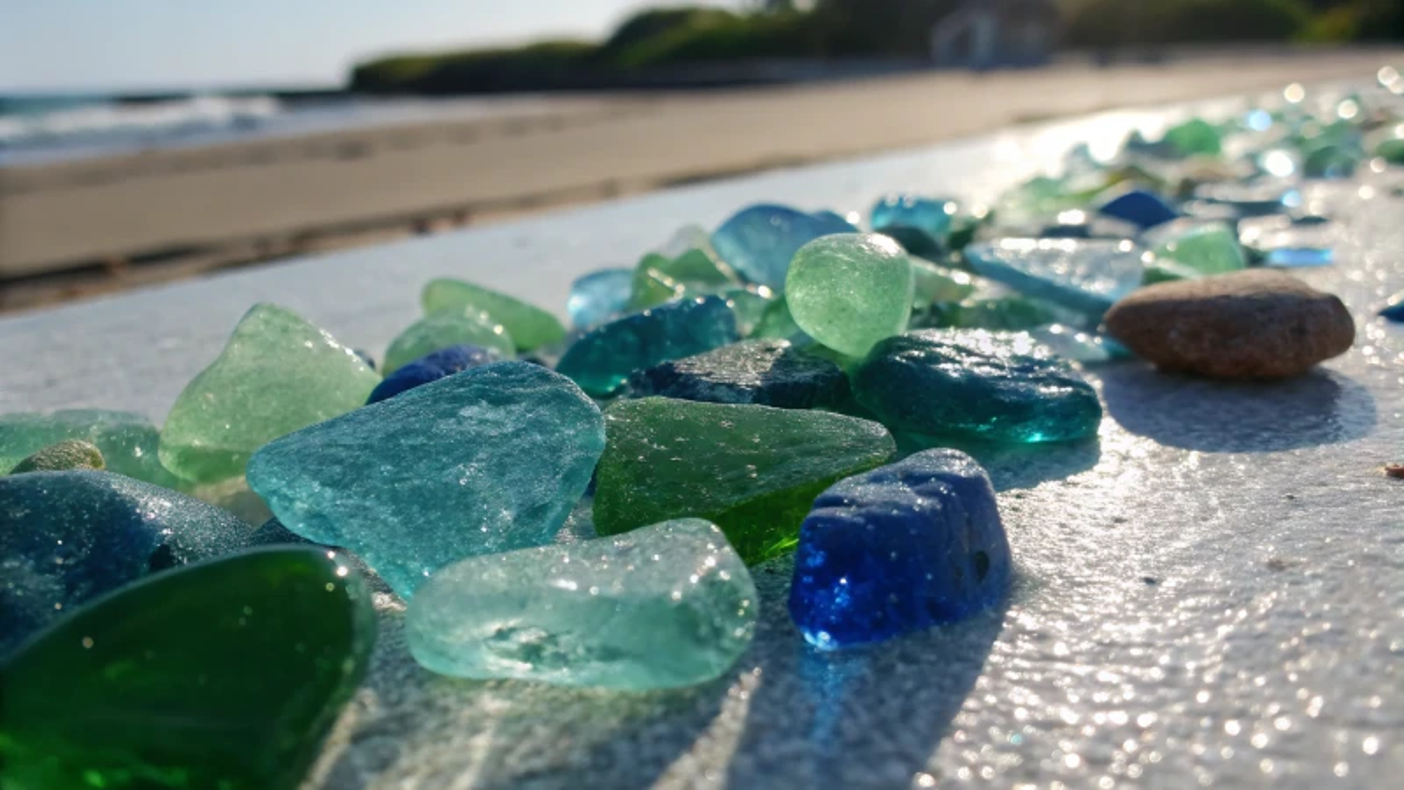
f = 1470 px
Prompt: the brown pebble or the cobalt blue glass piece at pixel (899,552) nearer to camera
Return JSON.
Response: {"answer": "cobalt blue glass piece"}

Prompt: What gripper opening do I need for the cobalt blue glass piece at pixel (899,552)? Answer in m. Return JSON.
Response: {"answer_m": 0.018}

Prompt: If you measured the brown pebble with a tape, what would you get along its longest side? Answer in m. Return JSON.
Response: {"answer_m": 0.029}

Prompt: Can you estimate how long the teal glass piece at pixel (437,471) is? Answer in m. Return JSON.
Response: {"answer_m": 0.030}

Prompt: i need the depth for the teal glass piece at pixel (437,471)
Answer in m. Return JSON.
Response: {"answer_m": 0.130}

